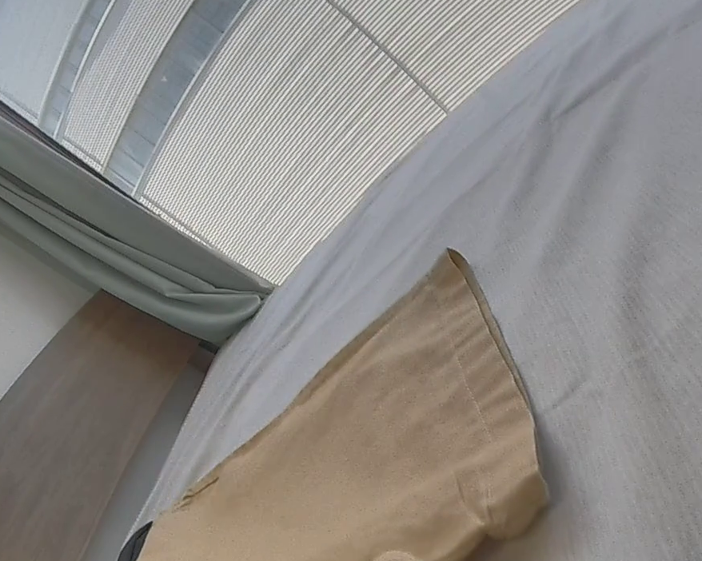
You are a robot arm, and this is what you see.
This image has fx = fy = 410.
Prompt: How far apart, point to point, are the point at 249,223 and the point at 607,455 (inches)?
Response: 51.6 inches

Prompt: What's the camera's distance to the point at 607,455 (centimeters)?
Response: 10.3 centimeters

